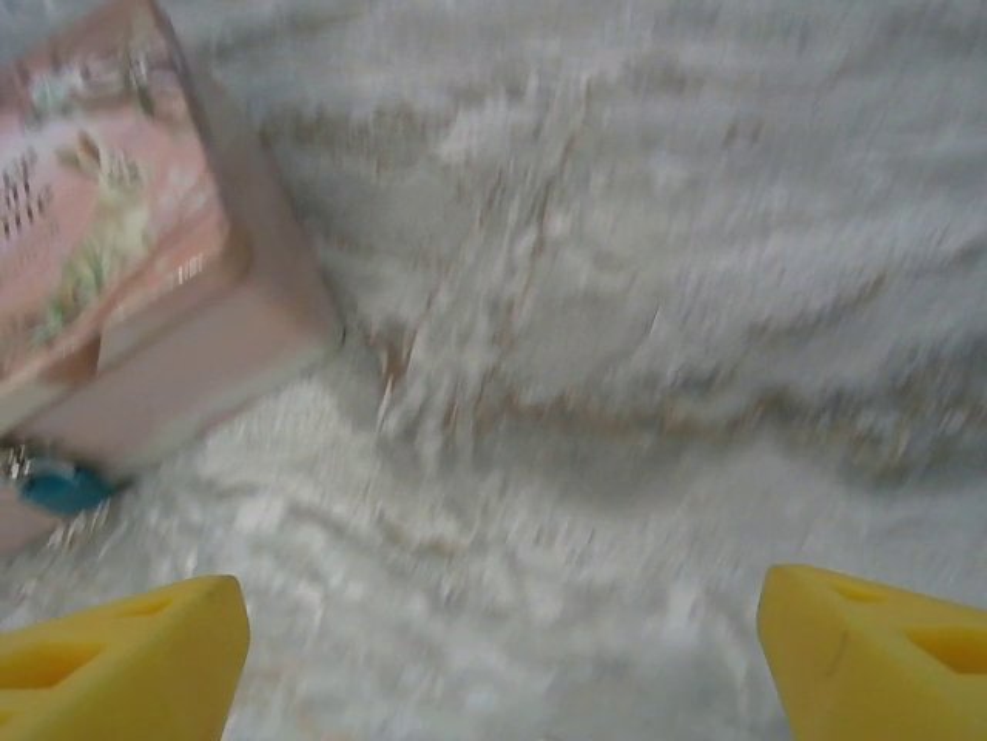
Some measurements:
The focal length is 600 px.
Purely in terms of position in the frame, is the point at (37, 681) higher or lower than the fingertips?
Lower
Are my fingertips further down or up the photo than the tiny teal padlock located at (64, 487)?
Down
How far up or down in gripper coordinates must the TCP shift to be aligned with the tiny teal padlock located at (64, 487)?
73 mm down
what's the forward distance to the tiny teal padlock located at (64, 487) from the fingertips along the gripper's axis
129 mm
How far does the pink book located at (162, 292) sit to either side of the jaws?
110 mm to the left
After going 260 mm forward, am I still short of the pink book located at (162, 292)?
No
